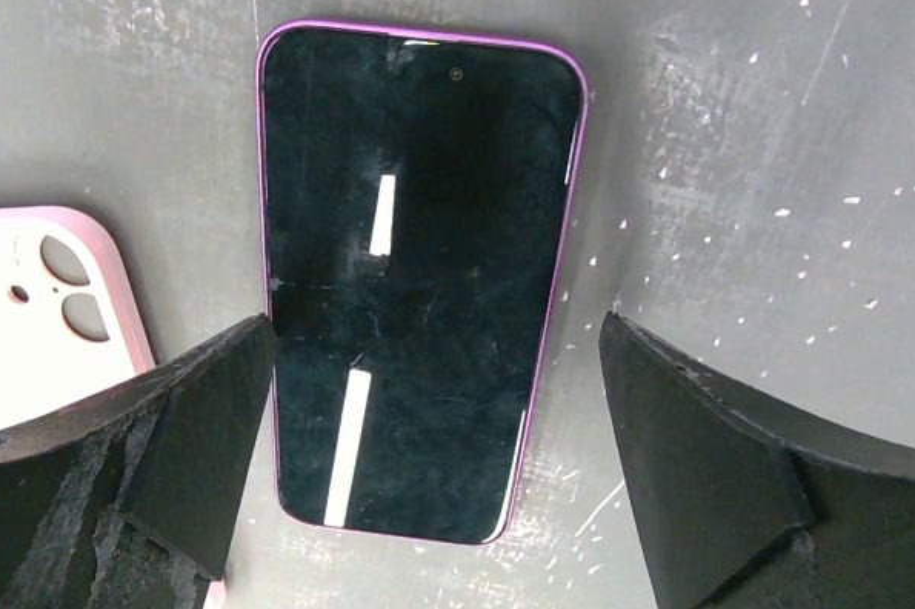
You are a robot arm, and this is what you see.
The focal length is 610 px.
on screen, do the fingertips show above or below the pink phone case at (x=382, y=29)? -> Below
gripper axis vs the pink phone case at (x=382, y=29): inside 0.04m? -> No
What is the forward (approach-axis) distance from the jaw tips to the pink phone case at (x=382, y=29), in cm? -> About 3.3cm
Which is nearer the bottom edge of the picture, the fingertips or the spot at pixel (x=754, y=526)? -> The spot at pixel (x=754, y=526)
